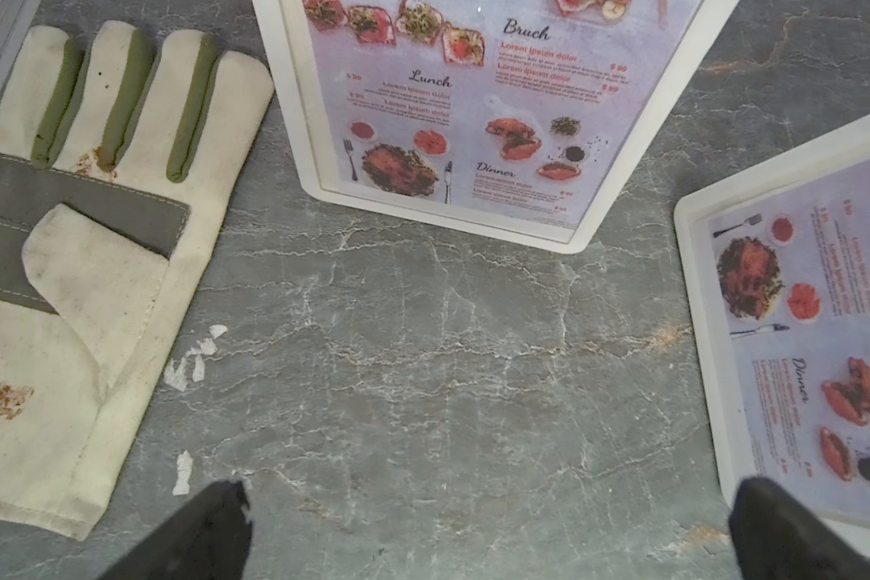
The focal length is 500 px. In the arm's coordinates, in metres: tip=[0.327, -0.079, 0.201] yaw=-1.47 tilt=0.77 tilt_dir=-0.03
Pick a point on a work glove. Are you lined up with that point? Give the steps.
Work glove: at (14, 328)
Where the gripper would land, going straight down: (437, 429)
Gap right in the image ~ -0.225 m
Gap up in the image ~ 0.049 m
Image right, in the arm's axes = (cos(yaw), sin(yaw)) = (cos(-1.47), sin(-1.47)) = (0.101, -0.995)
Image up, in the arm's axes = (-sin(yaw), cos(yaw)) = (0.995, 0.101)
Move = gap right * image right + gap up * image up = -0.225 * (0.101, -0.995) + 0.049 * (0.995, 0.101) = (0.026, 0.229) m
Goal = tip + move = (0.327, -0.079) + (0.026, 0.229) = (0.353, 0.150) m
Distance to move = sqrt(0.026**2 + 0.229**2) = 0.230 m
Lined up (within 0.02 m)? 0.230 >= 0.02, so no
